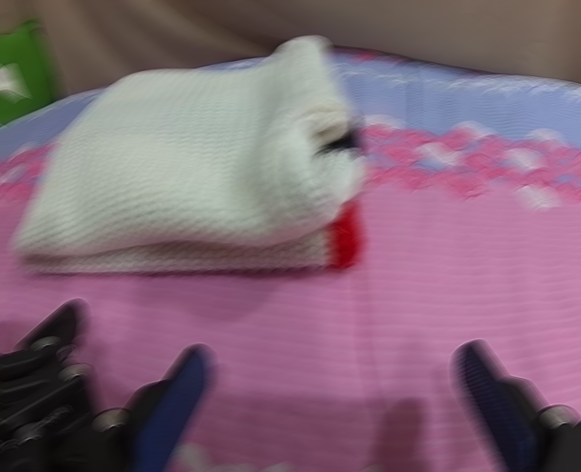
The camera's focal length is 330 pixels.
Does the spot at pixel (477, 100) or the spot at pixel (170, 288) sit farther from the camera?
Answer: From the camera's viewpoint, the farther of the spot at pixel (477, 100) and the spot at pixel (170, 288) is the spot at pixel (477, 100).
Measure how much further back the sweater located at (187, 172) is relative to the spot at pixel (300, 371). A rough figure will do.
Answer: The distance from the camera to the sweater located at (187, 172) exceeds that to the spot at pixel (300, 371) by 3 cm.
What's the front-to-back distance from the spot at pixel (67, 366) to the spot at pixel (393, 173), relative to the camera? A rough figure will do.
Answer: The spot at pixel (393, 173) is farther from the camera than the spot at pixel (67, 366) by 14 cm.
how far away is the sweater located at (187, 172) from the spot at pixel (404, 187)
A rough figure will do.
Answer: distance from the spot at pixel (404, 187) to the sweater located at (187, 172) is roughly 14 cm
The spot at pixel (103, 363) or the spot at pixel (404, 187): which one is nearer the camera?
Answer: Between the spot at pixel (103, 363) and the spot at pixel (404, 187), the one closer to the camera is the spot at pixel (103, 363).
